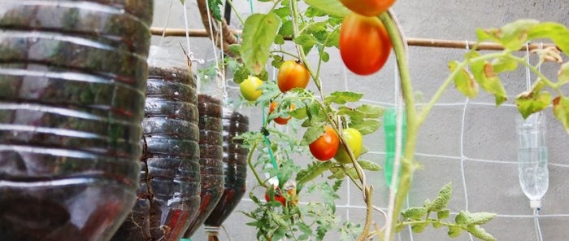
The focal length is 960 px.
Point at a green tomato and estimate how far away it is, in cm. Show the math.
Position in the image: (352, 144)
Endpoints: (342, 162), (357, 129)
Size in the image = √((357 − 342)² + (162 − 129)²) = 36 px
Real size ≈ 5.5 cm
Distance = focal length × real size ÷ size in the image = 960 × 5.5 ÷ 36 = 146.7 cm
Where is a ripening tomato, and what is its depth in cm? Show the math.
Position in the image: (363, 44)
Endpoints: (357, 14), (371, 73)
Size in the image = √((371 − 357)² + (73 − 14)²) = 61 px
Real size ≈ 6.8 cm
Distance = focal length × real size ÷ size in the image = 960 × 6.8 ÷ 61 = 107.0 cm
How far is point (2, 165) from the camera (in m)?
1.064
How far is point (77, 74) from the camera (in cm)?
107.7
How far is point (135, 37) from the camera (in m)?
1.113
